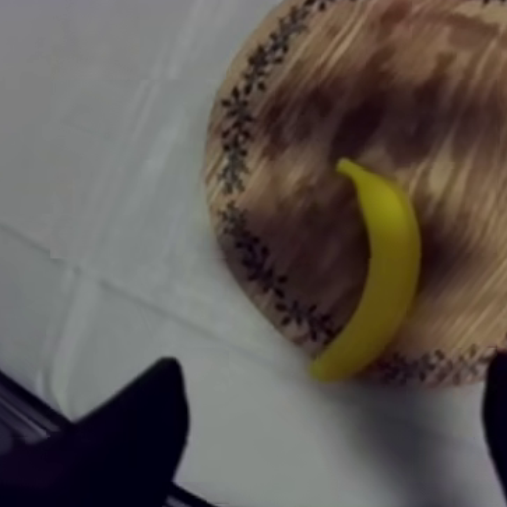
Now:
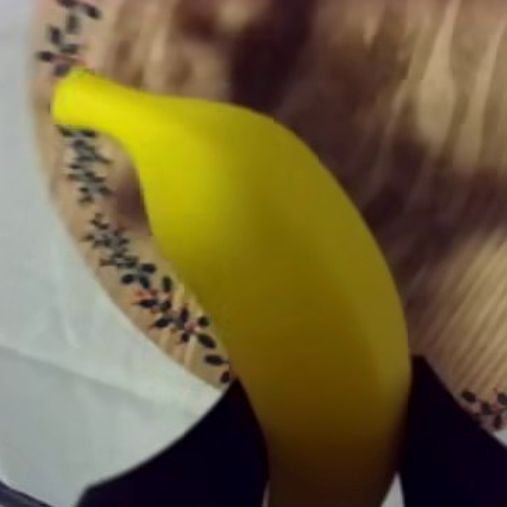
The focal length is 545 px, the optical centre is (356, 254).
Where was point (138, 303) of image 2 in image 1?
[241, 262]
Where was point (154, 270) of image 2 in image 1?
[258, 241]
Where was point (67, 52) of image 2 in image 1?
[241, 104]
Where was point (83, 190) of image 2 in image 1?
[226, 185]
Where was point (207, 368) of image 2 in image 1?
[274, 312]
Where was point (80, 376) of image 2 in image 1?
[173, 316]
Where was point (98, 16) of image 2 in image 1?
[263, 89]
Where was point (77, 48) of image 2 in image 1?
[247, 103]
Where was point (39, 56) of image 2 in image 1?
[222, 102]
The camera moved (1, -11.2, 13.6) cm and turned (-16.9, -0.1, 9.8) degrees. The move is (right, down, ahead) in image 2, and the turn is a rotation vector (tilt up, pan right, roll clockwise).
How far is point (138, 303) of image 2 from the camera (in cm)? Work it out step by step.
In image 1: (241, 262)
Lens distortion: too large to triangulate
Depth ≈ 22.8 cm
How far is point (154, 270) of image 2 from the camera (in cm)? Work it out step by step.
In image 1: (258, 241)
Lens distortion: too large to triangulate
Depth ≈ 22.2 cm
